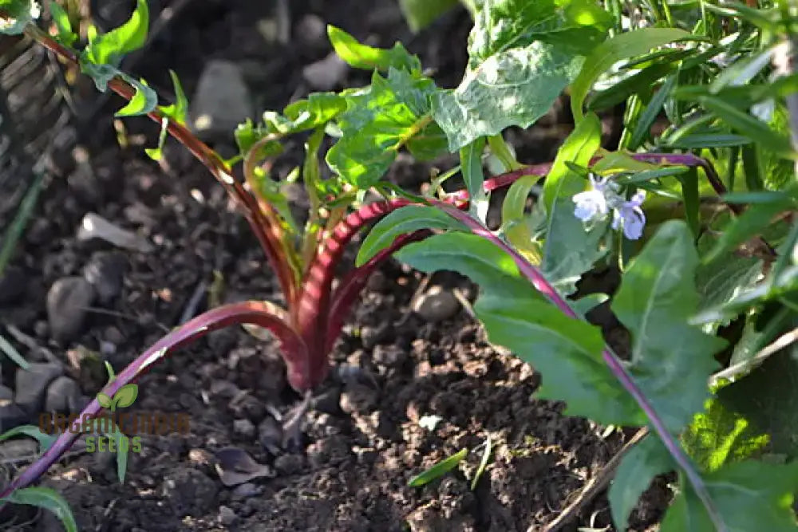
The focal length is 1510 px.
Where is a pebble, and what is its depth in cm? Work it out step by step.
Position in the image: (220, 101)
Opposite edges: (212, 140), (228, 61)
Apparent span = √((228 - 212)² + (140 - 61)²) = 81 px
Actual span ≈ 4.6 cm
Distance = focal length × actual span / apparent span = 1510 × 4.6 / 81 = 85.8 cm
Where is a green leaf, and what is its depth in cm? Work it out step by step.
Position in the image: (532, 326)
Opposite edges: (429, 238), (640, 424)
Apparent span = √((640 - 429)² + (424 - 238)²) = 281 px
Actual span ≈ 9.4 cm
Distance = focal length × actual span / apparent span = 1510 × 9.4 / 281 = 50.5 cm
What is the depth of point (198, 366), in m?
0.715
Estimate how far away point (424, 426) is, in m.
0.666
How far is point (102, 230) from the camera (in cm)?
77.4
